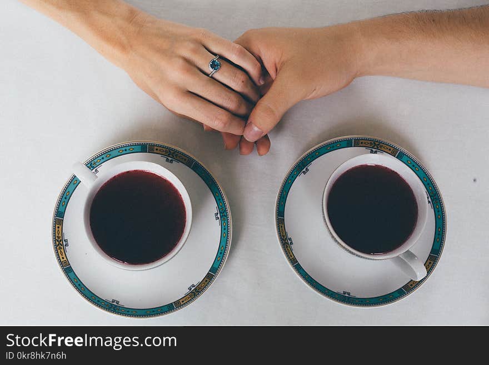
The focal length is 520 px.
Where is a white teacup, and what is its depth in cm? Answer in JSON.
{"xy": [421, 201], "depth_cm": 42.2}
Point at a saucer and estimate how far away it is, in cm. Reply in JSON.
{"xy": [160, 278], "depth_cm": 45.8}
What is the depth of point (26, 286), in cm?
47.1
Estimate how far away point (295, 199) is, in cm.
46.2
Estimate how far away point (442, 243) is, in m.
0.456
